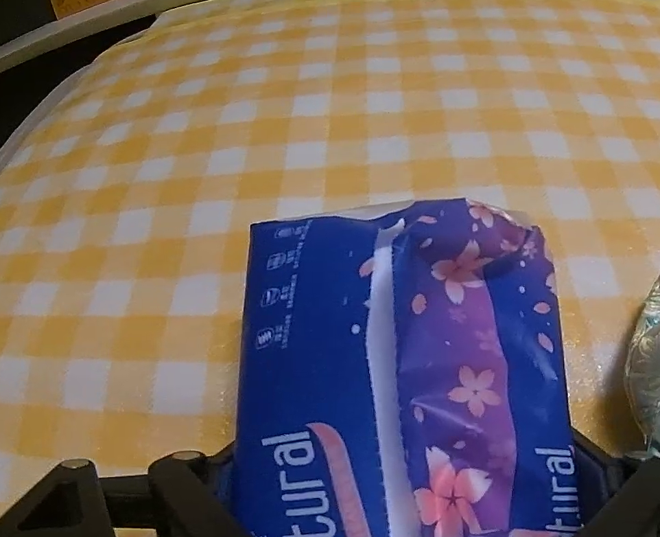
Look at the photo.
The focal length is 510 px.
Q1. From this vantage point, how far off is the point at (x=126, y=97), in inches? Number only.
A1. 12.3

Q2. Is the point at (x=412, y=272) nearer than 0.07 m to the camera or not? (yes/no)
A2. No.

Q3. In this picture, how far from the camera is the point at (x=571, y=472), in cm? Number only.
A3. 10.8

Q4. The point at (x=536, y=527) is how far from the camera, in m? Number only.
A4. 0.100

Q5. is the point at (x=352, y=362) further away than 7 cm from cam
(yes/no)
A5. Yes.

